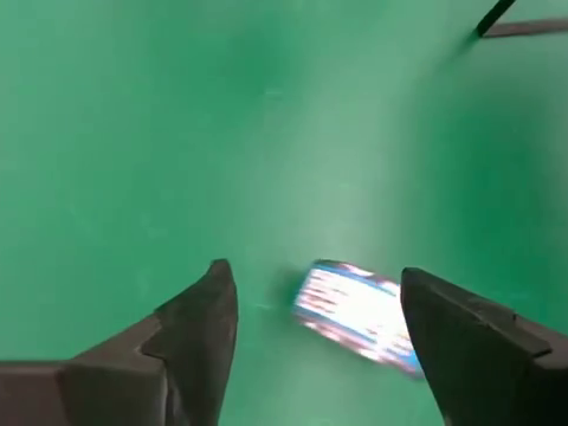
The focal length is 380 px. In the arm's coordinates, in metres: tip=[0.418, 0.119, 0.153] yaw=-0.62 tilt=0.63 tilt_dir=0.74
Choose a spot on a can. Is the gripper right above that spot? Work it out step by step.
Can: at (360, 310)
Spot straight below the gripper: (269, 299)
Offset right in the picture: about 0.042 m
Offset up in the picture: about -0.008 m
Picture right, in the arm's axes = (cos(yaw), sin(yaw)) = (cos(-0.62), sin(-0.62)) = (0.814, -0.581)
Picture up, in the arm's axes = (-sin(yaw), cos(yaw)) = (0.581, 0.814)
Move = offset right * picture right + offset up * picture up = 0.042 * (0.814, -0.581) + (-0.008) * (0.581, 0.814) = (0.030, -0.031) m
Goal = tip + move = (0.418, 0.119) + (0.030, -0.031) = (0.448, 0.088) m
Distance to move = sqrt(0.030^2 + (-0.031)^2) = 0.043 m
Lined up (within 0.02 m)? 0.043 >= 0.02, so no
